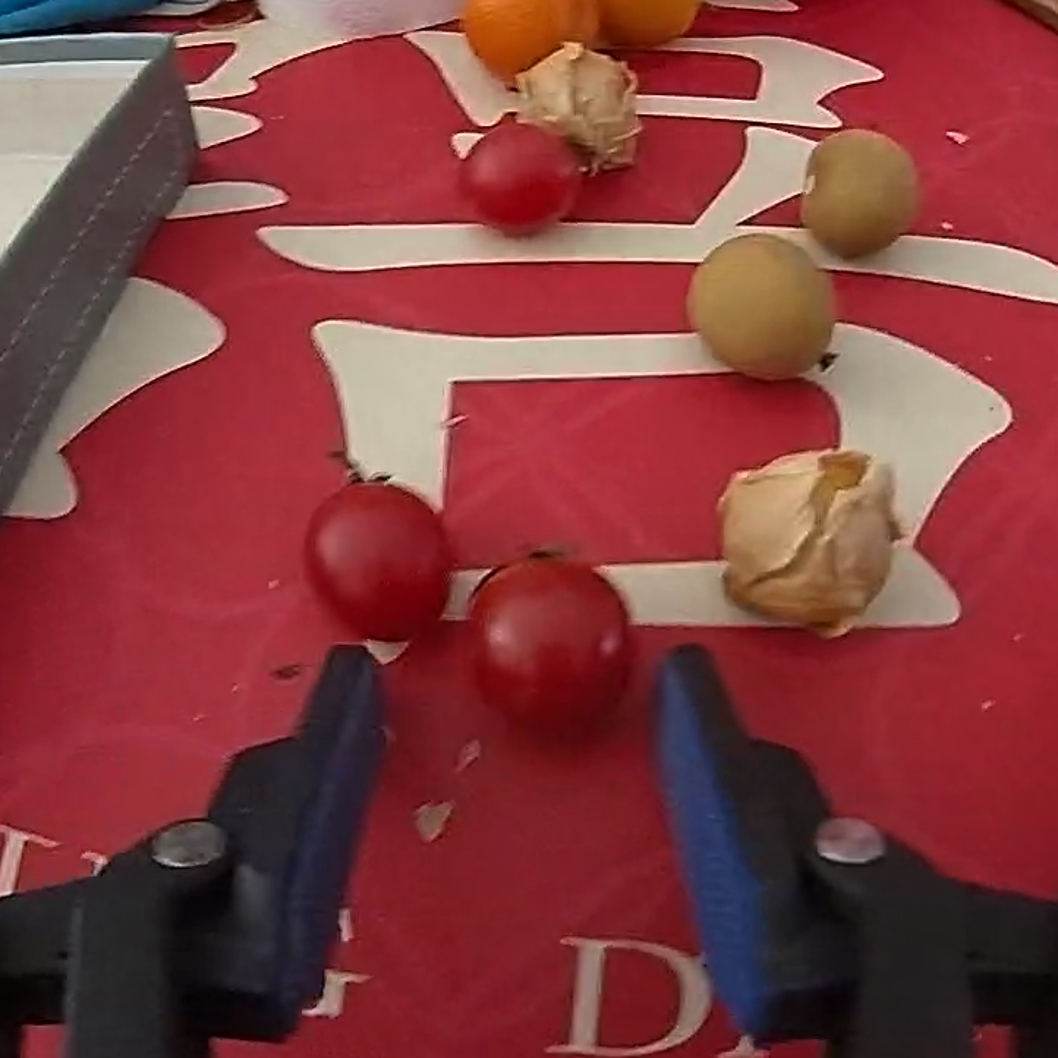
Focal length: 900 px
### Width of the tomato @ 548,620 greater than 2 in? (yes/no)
No

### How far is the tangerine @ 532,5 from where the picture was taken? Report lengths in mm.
Approximately 191 mm

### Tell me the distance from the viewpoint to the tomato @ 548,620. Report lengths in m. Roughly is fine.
Approximately 0.11 m

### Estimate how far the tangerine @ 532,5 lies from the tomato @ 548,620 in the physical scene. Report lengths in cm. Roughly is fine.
Approximately 15 cm

